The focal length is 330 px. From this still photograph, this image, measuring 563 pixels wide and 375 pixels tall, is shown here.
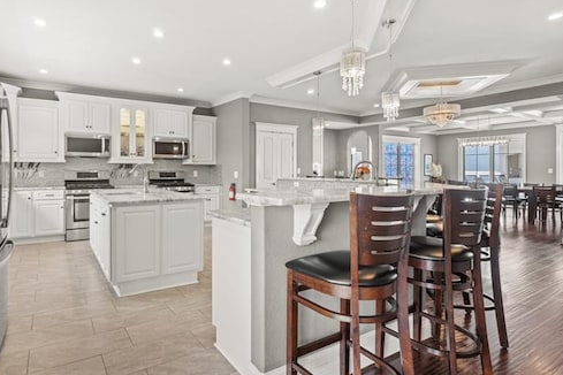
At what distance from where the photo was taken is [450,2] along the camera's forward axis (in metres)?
3.06

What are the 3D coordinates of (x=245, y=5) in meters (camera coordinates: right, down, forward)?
(-0.34, -1.70, 2.94)

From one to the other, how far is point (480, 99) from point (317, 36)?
4.61m

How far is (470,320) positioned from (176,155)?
17.7 ft

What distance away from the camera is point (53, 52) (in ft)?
12.8

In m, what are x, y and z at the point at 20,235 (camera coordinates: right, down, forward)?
(-4.11, 0.75, 4.78)

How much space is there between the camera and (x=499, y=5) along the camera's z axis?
315 cm

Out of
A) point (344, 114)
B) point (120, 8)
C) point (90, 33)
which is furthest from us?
point (344, 114)

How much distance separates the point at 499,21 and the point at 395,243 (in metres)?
3.29

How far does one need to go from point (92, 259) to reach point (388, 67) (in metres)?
5.02

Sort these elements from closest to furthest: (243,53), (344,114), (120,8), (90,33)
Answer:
(120,8), (90,33), (243,53), (344,114)

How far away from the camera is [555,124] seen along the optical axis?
34.1ft

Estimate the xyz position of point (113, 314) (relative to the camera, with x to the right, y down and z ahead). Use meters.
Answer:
(-1.42, 1.07, 2.68)

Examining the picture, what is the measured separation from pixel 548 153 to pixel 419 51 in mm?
9009

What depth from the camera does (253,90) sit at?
6159 mm

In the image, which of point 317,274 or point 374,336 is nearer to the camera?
point 317,274

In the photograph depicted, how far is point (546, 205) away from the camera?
304 inches

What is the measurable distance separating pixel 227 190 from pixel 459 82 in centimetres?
467

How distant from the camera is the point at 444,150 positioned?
43.5 ft

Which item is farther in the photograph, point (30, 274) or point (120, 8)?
point (30, 274)

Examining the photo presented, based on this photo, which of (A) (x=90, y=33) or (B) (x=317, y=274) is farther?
(A) (x=90, y=33)

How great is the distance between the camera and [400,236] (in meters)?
1.50

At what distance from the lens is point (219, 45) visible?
3910mm
